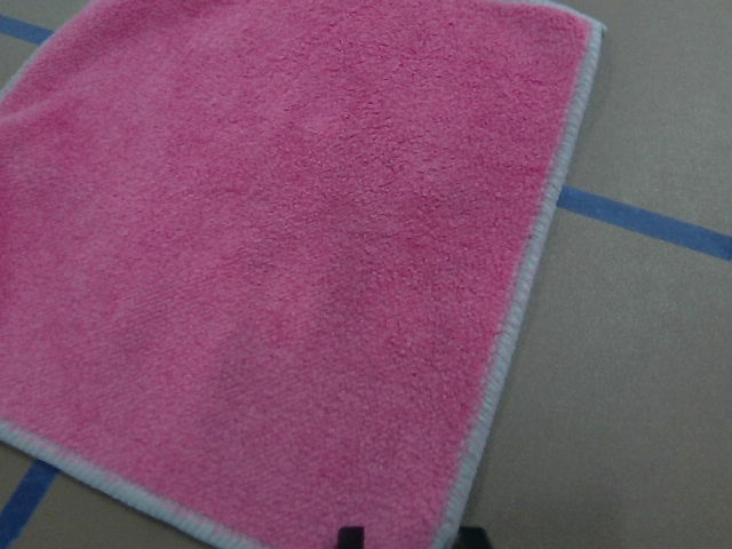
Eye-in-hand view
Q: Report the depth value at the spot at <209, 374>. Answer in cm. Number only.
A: 17.7
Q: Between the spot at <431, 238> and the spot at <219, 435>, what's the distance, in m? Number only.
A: 0.099
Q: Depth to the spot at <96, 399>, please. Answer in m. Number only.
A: 0.177
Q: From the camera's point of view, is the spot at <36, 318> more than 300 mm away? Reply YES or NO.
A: NO.
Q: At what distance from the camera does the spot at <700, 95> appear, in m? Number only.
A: 0.215
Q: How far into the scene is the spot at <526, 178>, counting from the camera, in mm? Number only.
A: 200
